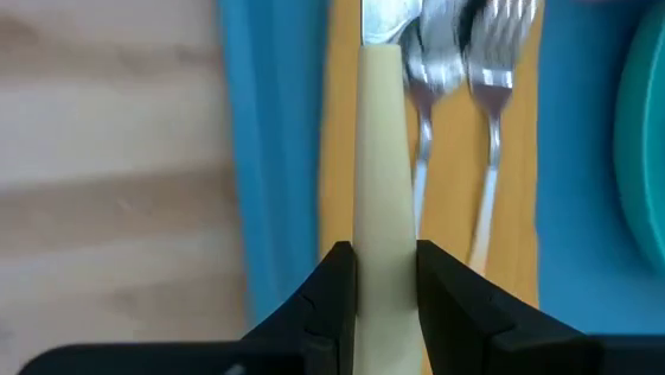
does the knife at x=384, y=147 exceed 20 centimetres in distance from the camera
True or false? False.
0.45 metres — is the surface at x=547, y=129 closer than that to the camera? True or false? True.
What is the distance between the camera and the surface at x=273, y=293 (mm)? 188 millimetres.
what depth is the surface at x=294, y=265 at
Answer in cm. 18.9 centimetres.
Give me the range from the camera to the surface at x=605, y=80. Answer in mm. 234 millimetres.
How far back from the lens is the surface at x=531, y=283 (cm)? 23.3 centimetres.
